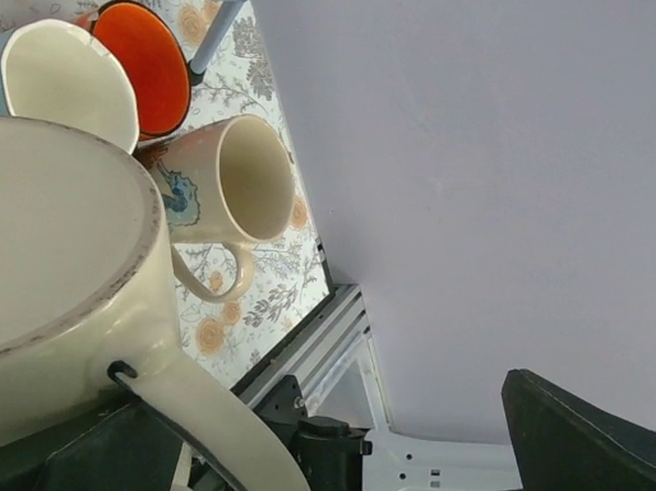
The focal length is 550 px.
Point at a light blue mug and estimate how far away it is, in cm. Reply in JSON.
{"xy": [44, 74], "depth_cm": 31.0}
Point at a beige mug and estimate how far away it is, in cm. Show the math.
Pixel: (216, 212)
Edges: (203, 128), (252, 279)
Span in the image = sqrt((252 - 203)^2 + (279 - 128)^2) = 159 px
Actual span ≈ 11.3 cm
Depth = focal length * actual span / span in the image = 550 * 11.3 / 159 = 39.1 cm
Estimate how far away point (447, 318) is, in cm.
80.0
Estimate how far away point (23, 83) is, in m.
0.30
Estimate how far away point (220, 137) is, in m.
0.37
